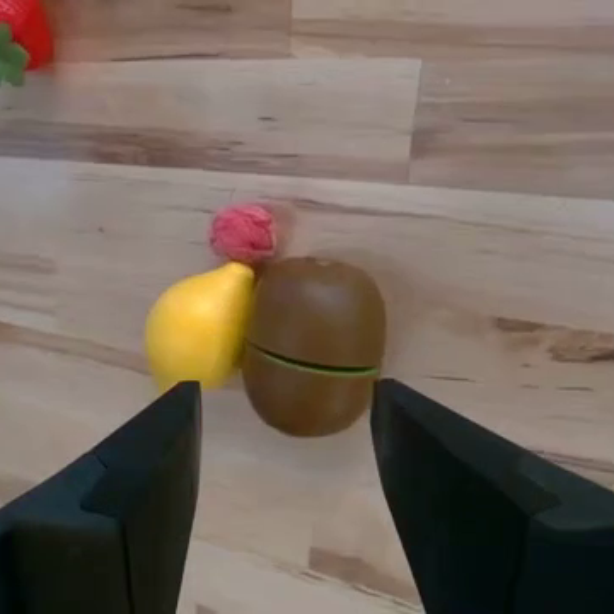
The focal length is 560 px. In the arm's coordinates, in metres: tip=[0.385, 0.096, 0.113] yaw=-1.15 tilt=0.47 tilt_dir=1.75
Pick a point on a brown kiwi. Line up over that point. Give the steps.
Brown kiwi: pixel (314, 347)
Spot straight below the gripper: (406, 288)
Offset right in the picture ~ -0.021 m
Offset up in the picture ~ -0.013 m
Picture right, in the arm's axes = (cos(yaw), sin(yaw)) = (cos(-1.15), sin(-1.15)) = (0.408, -0.913)
Picture up, in the arm's axes = (-sin(yaw), cos(yaw)) = (0.913, 0.408)
Move = offset right * picture right + offset up * picture up = -0.021 * (0.408, -0.913) + (-0.013) * (0.913, 0.408) = (-0.020, 0.014) m
New position = tip + move = (0.385, 0.096) + (-0.020, 0.014) = (0.365, 0.110) m
Distance to move = sqrt((-0.020)**2 + 0.014**2) = 0.024 m
Lined up before the move (within 0.02 m)? 0.024 >= 0.02, so no
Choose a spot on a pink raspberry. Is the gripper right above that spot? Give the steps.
Pink raspberry: pixel (246, 231)
Spot straight below the gripper: (406, 288)
Offset right in the picture ~ -0.057 m
Offset up in the picture ~ 0.021 m
Picture right, in the arm's axes = (cos(yaw), sin(yaw)) = (cos(-1.15), sin(-1.15)) = (0.408, -0.913)
Picture up, in the arm's axes = (-sin(yaw), cos(yaw)) = (0.913, 0.408)
Move = offset right * picture right + offset up * picture up = -0.057 * (0.408, -0.913) + 0.021 * (0.913, 0.408) = (-0.004, 0.061) m
New position = tip + move = (0.385, 0.096) + (-0.004, 0.061) = (0.381, 0.157) m
Distance to move = sqrt((-0.004)**2 + 0.061**2) = 0.061 m
Lined up (within 0.02 m)? 0.061 >= 0.02, so no
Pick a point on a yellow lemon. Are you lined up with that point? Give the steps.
Yellow lemon: pixel (200, 330)
Spot straight below the gripper: (406, 288)
Offset right in the picture ~ -0.069 m
Offset up in the picture ~ -0.015 m
Picture right, in the arm's axes = (cos(yaw), sin(yaw)) = (cos(-1.15), sin(-1.15)) = (0.408, -0.913)
Picture up, in the arm's axes = (-sin(yaw), cos(yaw)) = (0.913, 0.408)
Move = offset right * picture right + offset up * picture up = -0.069 * (0.408, -0.913) + (-0.015) * (0.913, 0.408) = (-0.042, 0.057) m
New position = tip + move = (0.385, 0.096) + (-0.042, 0.057) = (0.343, 0.153) m
Distance to move = sqrt((-0.042)**2 + 0.057**2) = 0.071 m
Lined up (within 0.02 m)? 0.071 >= 0.02, so no
